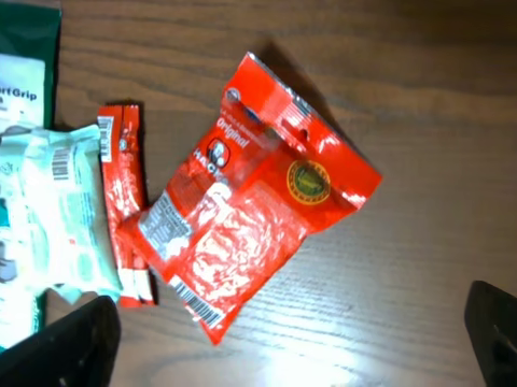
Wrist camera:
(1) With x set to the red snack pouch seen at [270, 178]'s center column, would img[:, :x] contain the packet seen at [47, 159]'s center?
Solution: yes
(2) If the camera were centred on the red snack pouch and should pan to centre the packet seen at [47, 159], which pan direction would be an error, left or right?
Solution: right
